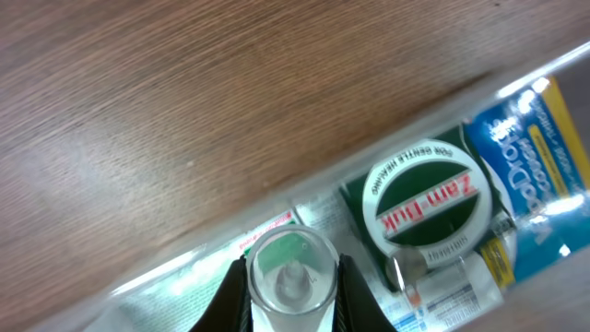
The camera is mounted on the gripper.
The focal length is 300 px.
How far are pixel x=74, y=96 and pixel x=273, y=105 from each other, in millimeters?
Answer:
131
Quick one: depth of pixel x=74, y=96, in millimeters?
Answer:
195
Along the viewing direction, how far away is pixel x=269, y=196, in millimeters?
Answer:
202
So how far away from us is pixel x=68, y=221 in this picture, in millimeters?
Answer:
203
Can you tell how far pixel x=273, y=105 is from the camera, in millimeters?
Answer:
196
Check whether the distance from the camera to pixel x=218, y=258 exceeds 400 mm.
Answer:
no
